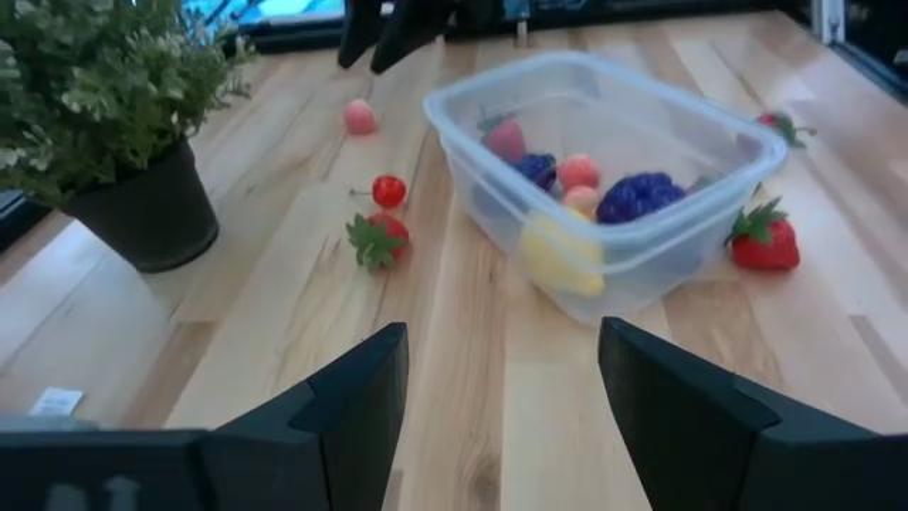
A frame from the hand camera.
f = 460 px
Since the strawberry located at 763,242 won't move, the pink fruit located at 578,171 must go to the right in the image to meet it.
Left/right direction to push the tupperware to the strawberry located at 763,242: right.
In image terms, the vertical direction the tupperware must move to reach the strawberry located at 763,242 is down.
